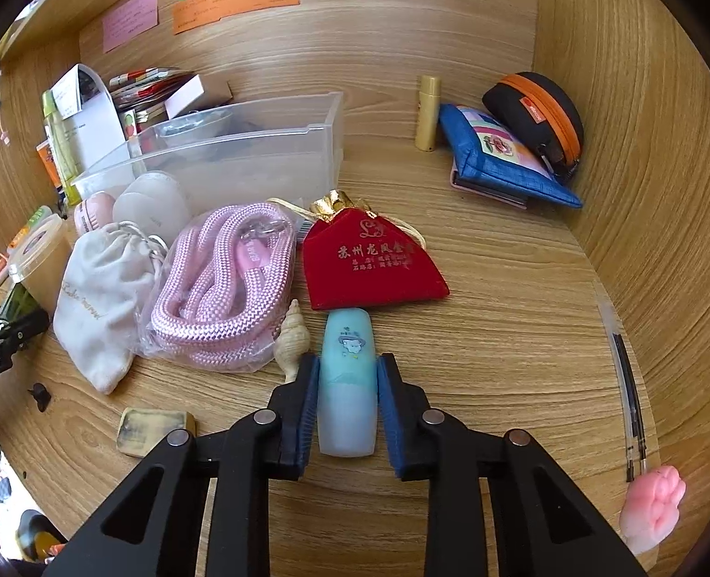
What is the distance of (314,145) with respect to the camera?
15.8cm

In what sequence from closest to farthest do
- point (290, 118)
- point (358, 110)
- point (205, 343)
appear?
point (205, 343) → point (290, 118) → point (358, 110)

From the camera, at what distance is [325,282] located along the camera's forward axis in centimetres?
14.3

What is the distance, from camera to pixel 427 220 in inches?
8.54

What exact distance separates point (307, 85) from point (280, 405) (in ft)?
1.304

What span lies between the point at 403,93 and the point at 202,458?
415 millimetres

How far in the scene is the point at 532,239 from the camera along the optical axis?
0.681ft

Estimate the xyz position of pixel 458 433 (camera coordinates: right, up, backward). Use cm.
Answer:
(2.8, -3.9, -6.7)

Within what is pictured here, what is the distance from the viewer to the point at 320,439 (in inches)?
3.85

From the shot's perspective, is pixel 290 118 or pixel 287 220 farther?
pixel 290 118

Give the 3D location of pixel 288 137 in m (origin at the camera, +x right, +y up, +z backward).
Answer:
(-0.040, 0.092, -0.153)

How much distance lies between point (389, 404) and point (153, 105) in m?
0.437

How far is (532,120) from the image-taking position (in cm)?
18.6

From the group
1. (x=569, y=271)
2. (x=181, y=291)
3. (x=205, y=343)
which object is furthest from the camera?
(x=569, y=271)

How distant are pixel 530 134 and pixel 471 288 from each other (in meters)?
0.164

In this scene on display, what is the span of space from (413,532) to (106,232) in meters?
0.220

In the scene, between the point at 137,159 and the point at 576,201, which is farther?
the point at 576,201

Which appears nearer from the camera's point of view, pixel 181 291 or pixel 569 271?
pixel 181 291

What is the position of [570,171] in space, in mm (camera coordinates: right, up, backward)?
(205, 111, -197)

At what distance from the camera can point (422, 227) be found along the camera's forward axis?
0.690 ft

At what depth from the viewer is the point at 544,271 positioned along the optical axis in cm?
18.0

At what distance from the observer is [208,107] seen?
30.5 cm

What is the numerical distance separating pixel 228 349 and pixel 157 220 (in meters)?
0.113
